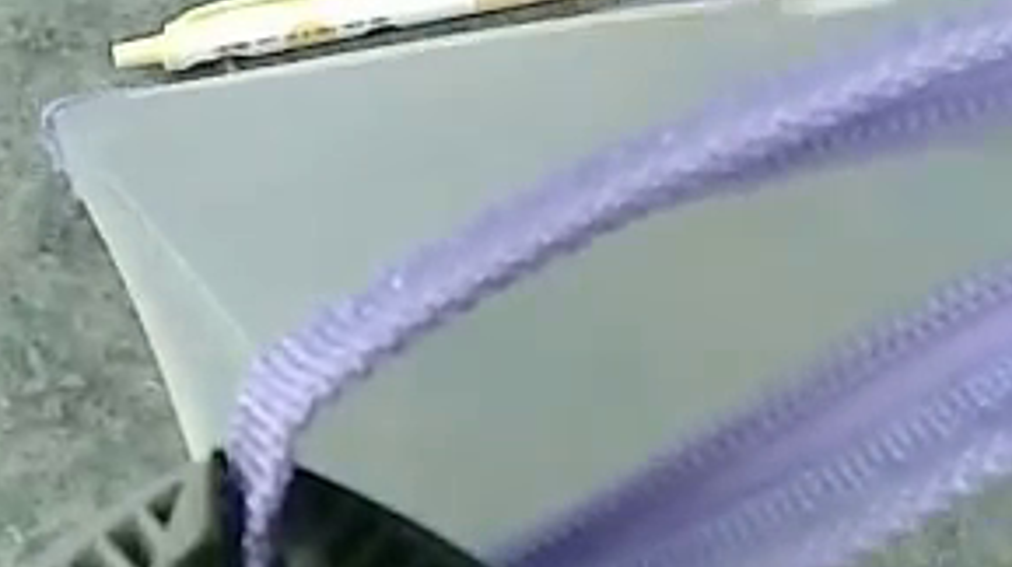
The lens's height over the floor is 27.1 cm.
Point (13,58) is 0.0 cm above the floor.
